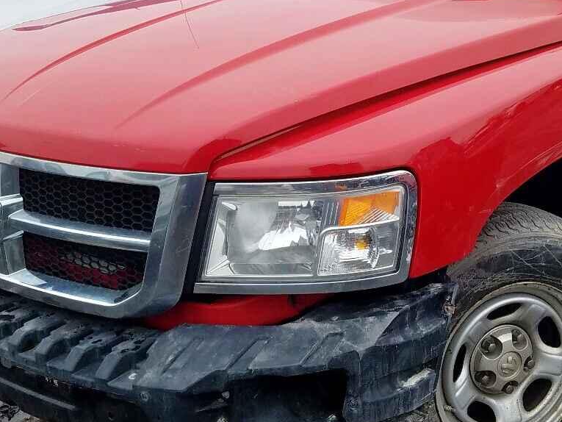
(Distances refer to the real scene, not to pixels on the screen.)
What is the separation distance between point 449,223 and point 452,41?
0.53 metres

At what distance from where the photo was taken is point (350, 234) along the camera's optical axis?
2031 mm

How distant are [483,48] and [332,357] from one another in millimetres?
935

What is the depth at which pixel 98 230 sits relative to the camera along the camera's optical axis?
218cm

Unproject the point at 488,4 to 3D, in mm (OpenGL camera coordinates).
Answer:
(627, 628, -2679)

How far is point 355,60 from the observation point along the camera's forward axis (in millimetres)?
2254

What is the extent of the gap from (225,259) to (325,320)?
0.86ft

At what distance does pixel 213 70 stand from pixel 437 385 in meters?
0.96

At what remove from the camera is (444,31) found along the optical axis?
2.43 m

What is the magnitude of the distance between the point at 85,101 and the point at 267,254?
62 cm

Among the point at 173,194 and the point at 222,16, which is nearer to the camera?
the point at 173,194

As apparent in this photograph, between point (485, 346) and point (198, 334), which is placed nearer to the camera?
point (198, 334)

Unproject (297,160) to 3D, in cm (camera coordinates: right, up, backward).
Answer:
(4, 11, -201)

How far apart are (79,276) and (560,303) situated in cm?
129

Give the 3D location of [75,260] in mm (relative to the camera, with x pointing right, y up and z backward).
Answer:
(-500, -120, -2305)

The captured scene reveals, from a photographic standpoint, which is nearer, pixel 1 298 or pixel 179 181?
pixel 179 181

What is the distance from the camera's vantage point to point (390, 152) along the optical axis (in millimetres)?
2021

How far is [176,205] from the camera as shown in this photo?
2.02m

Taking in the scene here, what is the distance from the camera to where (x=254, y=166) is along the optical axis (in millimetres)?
2012

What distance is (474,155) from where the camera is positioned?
2.14m

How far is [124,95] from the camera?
7.39 ft
